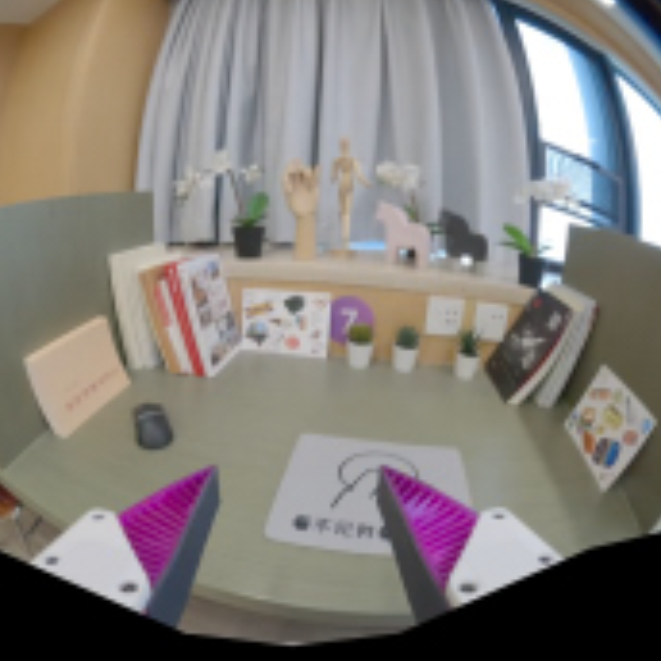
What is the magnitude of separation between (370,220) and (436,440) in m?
0.806

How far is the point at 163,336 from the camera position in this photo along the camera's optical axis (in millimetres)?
624

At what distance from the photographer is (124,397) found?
0.551 metres

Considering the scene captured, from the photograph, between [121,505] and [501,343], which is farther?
[501,343]

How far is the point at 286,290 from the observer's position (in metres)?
0.753

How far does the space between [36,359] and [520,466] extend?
79.3 centimetres

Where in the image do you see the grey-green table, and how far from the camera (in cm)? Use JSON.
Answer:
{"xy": [247, 405], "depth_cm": 57.4}

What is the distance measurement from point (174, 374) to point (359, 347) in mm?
398

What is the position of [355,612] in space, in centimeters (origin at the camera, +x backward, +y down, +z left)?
(-23.9, 27.4, -3.5)

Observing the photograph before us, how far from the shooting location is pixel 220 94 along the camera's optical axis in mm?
854

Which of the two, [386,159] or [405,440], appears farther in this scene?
[386,159]

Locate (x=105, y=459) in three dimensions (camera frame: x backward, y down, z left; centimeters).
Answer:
(-38.9, 19.1, 32.8)

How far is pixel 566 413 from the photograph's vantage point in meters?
0.570

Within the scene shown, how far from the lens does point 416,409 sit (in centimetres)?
59.3

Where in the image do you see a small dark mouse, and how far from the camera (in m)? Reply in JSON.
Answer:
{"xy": [155, 424], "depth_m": 0.444}

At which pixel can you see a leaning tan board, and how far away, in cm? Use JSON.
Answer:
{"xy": [74, 374], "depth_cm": 45.6}

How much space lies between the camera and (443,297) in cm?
72.0

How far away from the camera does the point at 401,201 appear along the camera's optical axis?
42.04 inches

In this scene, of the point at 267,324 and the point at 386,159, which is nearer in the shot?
the point at 267,324

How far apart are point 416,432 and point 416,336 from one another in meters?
0.247
